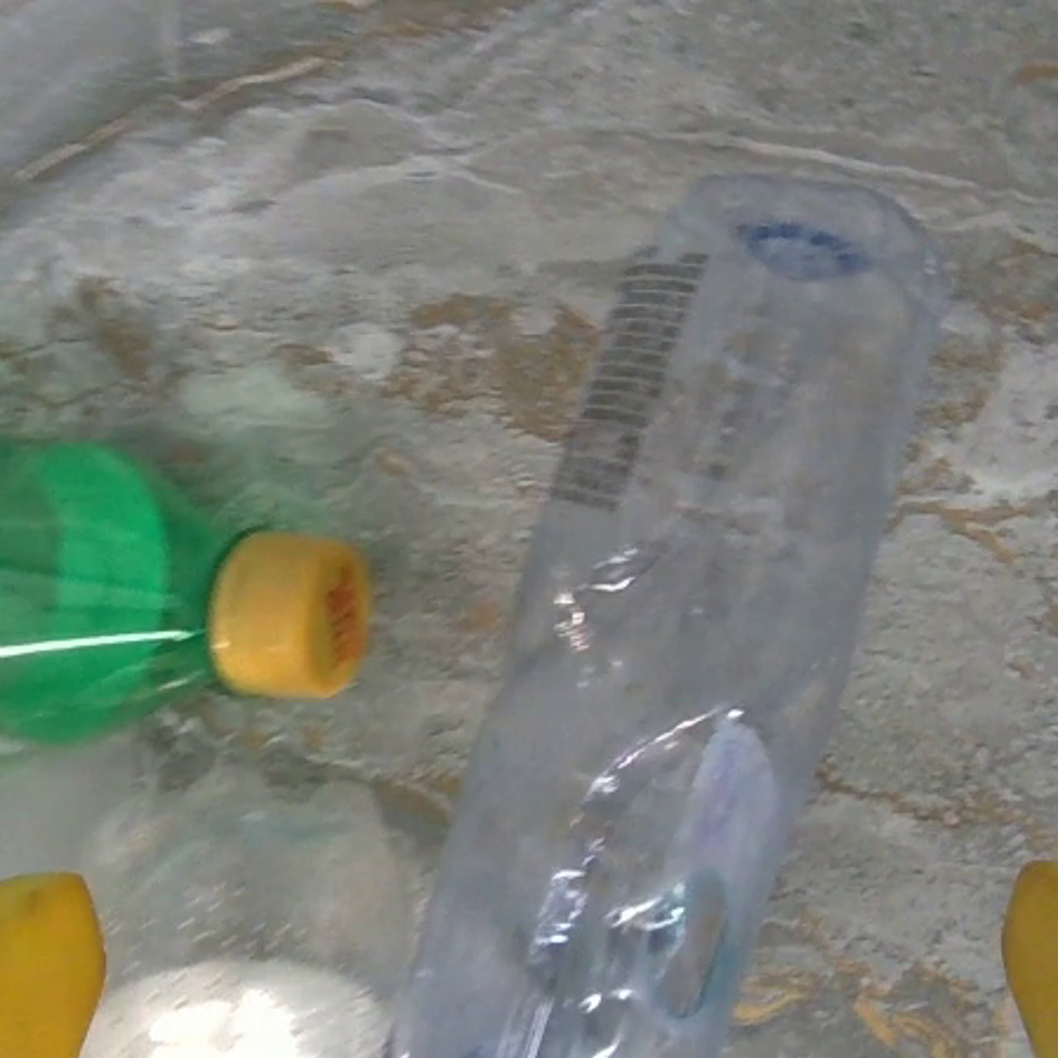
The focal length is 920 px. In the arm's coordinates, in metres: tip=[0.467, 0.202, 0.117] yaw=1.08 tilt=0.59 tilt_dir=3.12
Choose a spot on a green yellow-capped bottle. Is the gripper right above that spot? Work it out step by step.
Green yellow-capped bottle: at (24, 590)
Spot straight below the gripper: (645, 823)
Offset right in the picture ~ -0.106 m
Offset up in the picture ~ 0.039 m
Picture right, in the arm's axes = (cos(yaw), sin(yaw)) = (cos(1.08), sin(1.08)) = (0.471, 0.882)
Picture up, in the arm's axes = (-sin(yaw), cos(yaw)) = (-0.882, 0.471)
Move = offset right * picture right + offset up * picture up = -0.106 * (0.471, 0.882) + 0.039 * (-0.882, 0.471) = (-0.084, -0.075) m
Goal = tip + move = (0.467, 0.202) + (-0.084, -0.075) = (0.383, 0.127) m
Length of the move = sqrt((-0.084)**2 + (-0.075)**2) = 0.113 m
Lined up (within 0.02 m)? 0.113 >= 0.02, so no
